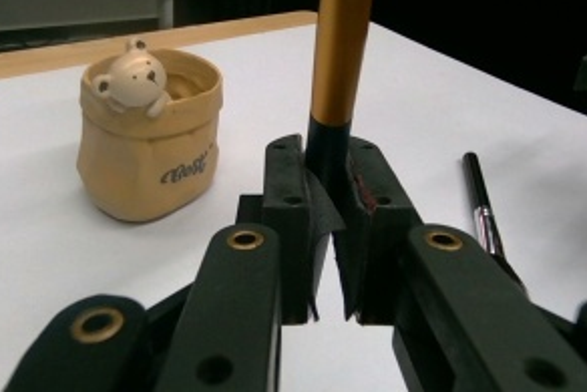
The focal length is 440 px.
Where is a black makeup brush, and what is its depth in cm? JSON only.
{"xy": [481, 212], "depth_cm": 29.5}
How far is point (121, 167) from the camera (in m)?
0.233
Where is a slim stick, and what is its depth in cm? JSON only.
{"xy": [346, 9], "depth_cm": 7.4}
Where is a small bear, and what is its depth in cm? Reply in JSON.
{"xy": [135, 81], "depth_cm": 19.9}
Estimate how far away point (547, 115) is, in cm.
46.3
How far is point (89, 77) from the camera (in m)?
0.232
